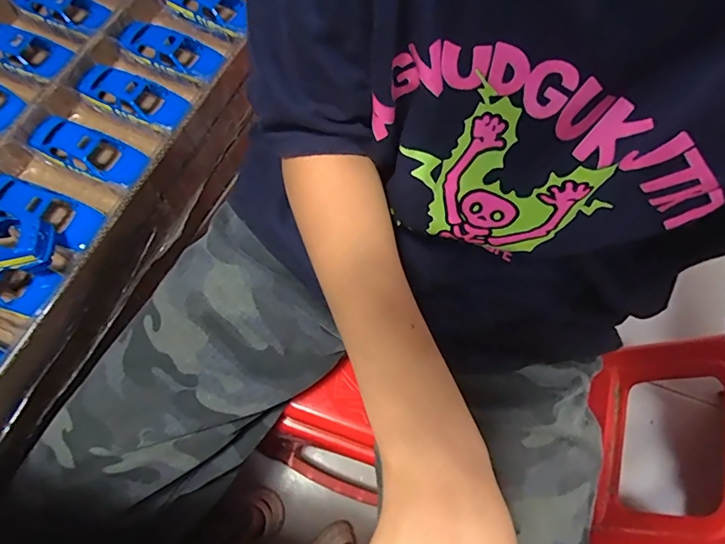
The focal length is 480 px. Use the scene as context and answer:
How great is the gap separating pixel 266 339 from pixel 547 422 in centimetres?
24.6

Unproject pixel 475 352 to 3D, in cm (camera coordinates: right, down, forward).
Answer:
(9.1, 6.5, 39.0)

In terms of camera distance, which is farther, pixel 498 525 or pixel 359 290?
pixel 359 290

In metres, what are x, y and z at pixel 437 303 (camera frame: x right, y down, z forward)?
(0.056, 0.023, 0.356)

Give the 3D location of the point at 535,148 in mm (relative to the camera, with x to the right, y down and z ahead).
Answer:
(87, -62, 239)

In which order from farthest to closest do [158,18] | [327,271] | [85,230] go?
1. [158,18]
2. [85,230]
3. [327,271]

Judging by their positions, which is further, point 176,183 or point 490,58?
point 176,183

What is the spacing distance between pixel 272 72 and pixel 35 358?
1.140 feet

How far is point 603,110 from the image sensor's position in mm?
210

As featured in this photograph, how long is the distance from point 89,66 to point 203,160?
6.26 inches

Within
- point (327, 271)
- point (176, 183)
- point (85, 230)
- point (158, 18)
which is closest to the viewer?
point (327, 271)

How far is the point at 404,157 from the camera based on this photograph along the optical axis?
0.296m

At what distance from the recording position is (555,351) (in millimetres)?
418

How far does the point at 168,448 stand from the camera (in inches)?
17.22

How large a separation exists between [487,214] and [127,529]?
0.438 m

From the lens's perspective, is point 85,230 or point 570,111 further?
point 85,230

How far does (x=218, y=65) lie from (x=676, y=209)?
0.486m

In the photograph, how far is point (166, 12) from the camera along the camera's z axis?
1.990 ft

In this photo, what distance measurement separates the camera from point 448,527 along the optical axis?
19.1 cm

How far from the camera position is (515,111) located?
0.246m

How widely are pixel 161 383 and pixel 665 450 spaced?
3.203ft

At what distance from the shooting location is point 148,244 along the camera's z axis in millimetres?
533

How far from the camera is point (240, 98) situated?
586 mm
